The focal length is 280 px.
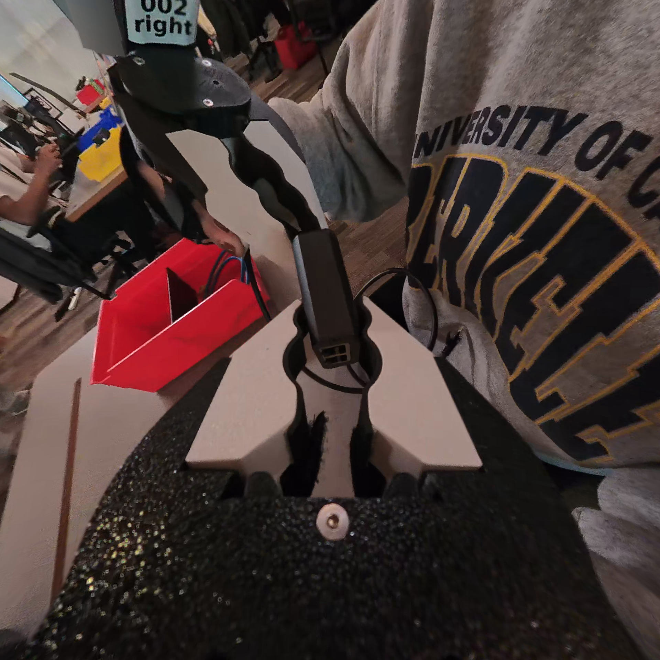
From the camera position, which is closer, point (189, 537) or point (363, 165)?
point (189, 537)

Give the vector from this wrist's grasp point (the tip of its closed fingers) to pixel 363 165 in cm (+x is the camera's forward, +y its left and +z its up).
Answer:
(18.3, -4.1, 18.4)

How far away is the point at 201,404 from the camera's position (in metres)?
0.08

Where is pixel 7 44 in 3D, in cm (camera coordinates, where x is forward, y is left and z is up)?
(419.4, 488.1, 431.8)

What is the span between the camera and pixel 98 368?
0.45 meters

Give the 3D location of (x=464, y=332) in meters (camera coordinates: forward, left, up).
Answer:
(0.313, -0.152, -0.003)

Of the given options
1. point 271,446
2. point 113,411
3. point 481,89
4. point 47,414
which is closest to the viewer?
point 271,446

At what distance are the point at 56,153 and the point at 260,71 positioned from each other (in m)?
3.38

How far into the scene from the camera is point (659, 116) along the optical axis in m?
0.12

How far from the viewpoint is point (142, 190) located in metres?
0.19

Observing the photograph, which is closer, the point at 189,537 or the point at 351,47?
the point at 189,537

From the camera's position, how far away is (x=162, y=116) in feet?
0.49

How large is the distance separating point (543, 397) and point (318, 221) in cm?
20.6

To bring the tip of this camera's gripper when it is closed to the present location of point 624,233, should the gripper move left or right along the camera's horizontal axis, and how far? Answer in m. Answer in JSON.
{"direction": "right", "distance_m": 0.145}

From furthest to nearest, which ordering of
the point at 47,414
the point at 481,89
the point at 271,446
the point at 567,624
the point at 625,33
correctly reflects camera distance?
1. the point at 47,414
2. the point at 481,89
3. the point at 625,33
4. the point at 271,446
5. the point at 567,624

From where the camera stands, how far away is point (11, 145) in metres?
2.28

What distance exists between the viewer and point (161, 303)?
59.6 centimetres

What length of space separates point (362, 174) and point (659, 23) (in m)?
0.26

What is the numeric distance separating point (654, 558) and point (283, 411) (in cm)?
26.1

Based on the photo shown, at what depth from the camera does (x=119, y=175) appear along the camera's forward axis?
137.9 centimetres

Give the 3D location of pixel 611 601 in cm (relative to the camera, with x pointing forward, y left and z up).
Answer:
(16.6, -16.9, -16.2)

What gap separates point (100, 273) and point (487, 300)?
3186 mm

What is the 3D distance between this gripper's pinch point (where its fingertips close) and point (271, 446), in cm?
9.7

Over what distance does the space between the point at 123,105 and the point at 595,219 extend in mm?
256

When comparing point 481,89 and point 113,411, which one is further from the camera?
point 113,411

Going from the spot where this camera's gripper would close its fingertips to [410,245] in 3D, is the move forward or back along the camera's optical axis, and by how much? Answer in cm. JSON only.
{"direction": "forward", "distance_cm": 16.1}

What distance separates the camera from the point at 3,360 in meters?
2.60
